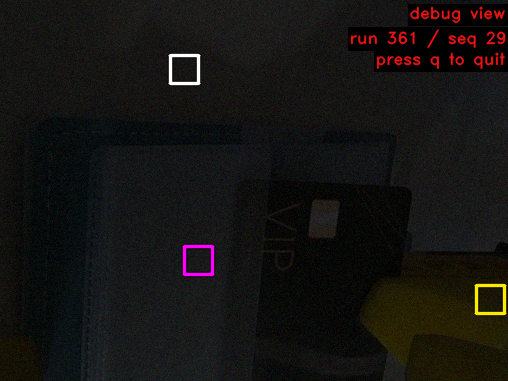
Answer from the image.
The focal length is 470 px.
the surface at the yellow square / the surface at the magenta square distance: 8.3 cm
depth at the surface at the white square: 11.4 cm
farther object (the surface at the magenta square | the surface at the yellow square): the surface at the yellow square
